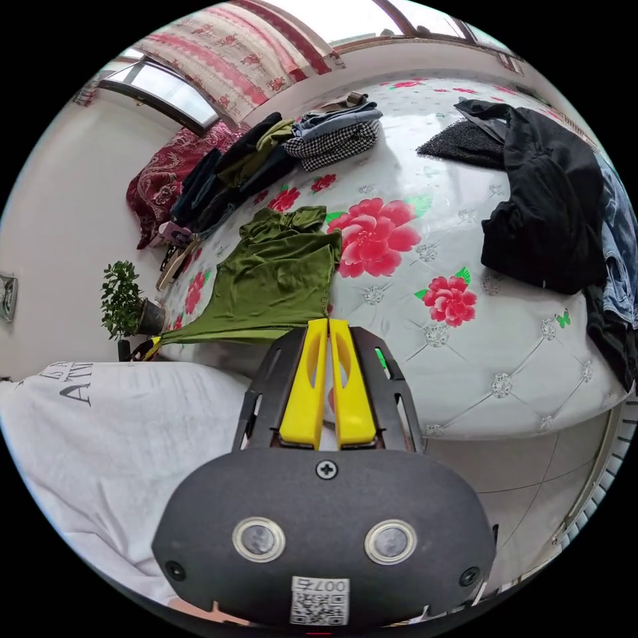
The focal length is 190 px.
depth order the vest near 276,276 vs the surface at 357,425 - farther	the vest near 276,276
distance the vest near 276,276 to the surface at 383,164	40.3 cm
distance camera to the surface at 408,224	29.0 cm
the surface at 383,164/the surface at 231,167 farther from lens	the surface at 231,167
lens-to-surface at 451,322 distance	22.4 cm
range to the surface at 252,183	61.1 cm
